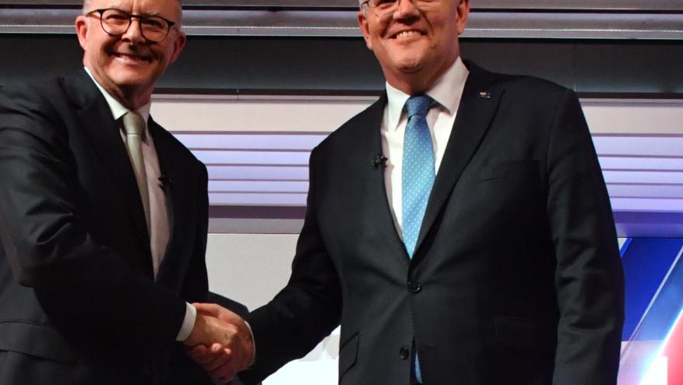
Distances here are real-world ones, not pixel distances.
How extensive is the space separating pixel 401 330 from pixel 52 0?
5046 mm

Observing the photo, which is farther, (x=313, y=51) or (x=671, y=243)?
(x=671, y=243)

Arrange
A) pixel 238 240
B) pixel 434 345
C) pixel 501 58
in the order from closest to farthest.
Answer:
pixel 434 345, pixel 501 58, pixel 238 240

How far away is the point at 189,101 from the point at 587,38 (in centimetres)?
246

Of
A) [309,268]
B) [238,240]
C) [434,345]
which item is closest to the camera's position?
[434,345]

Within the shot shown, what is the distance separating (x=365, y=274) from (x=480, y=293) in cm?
27

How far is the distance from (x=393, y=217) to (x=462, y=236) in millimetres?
175

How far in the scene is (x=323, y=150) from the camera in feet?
9.40

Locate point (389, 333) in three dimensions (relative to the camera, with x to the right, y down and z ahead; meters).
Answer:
(0.10, 0.30, 2.49)

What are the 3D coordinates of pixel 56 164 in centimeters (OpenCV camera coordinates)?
(-61, -6, 245)

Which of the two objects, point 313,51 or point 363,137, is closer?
point 363,137

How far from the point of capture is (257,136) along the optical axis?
7.18m

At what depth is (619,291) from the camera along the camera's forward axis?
2409 millimetres

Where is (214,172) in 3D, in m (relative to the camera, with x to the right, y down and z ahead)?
(-0.87, -0.14, 7.98)

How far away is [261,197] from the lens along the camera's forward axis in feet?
27.9

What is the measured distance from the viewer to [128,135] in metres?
2.67

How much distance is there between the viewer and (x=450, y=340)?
242 centimetres

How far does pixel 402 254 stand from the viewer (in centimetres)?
250

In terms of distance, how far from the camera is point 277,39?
284 inches

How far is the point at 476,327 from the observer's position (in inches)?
95.4

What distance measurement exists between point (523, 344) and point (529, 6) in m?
4.82

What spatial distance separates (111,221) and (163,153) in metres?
0.30

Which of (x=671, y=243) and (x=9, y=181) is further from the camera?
(x=671, y=243)
